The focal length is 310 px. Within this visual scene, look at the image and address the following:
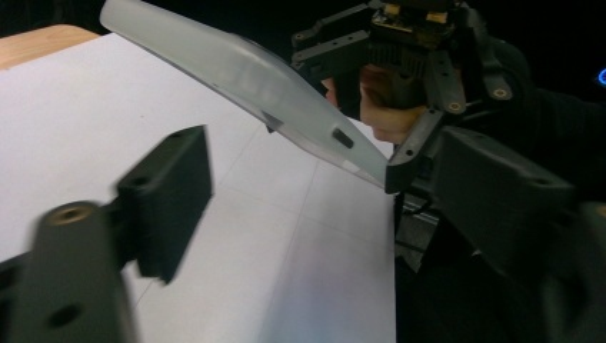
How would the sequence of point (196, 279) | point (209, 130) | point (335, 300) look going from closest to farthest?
point (196, 279) < point (335, 300) < point (209, 130)

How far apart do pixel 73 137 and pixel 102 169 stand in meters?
0.057

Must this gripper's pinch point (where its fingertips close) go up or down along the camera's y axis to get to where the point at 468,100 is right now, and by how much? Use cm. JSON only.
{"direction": "up", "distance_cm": 3.3}

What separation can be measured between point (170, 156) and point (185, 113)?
350 mm

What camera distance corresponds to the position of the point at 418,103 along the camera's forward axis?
0.721ft

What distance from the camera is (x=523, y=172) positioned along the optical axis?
0.073m

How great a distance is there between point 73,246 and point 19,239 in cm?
24.1

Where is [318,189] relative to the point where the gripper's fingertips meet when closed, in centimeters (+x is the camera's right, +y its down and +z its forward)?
(1.3, 2.6, 26.5)

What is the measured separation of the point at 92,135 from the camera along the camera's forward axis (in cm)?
33.2

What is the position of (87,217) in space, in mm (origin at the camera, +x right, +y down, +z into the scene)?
(-49, 11, 70)

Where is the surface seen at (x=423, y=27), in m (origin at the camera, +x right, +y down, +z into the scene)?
(0.070, -0.083, 0.178)

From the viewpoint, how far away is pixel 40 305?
0.165 feet

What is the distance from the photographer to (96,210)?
72mm

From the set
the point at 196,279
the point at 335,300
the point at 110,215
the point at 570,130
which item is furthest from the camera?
the point at 570,130

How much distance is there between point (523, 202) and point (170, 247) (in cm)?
8.8

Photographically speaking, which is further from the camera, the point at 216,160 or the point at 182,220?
the point at 216,160

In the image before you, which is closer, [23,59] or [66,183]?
[66,183]

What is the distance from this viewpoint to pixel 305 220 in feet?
1.084

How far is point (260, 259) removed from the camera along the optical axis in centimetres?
28.0

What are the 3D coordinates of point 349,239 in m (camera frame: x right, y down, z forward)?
(0.049, 0.071, 0.328)

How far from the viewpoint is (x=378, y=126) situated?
23.0 cm

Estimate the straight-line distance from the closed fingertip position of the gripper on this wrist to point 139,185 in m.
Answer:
0.056

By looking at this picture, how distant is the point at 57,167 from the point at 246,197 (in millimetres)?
177

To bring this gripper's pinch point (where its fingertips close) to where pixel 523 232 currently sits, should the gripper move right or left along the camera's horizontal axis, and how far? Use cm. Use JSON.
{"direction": "right", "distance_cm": 4.8}

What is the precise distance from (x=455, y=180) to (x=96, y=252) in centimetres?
9.4

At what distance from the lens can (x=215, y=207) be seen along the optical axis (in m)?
0.307

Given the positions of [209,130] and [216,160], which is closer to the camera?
[216,160]
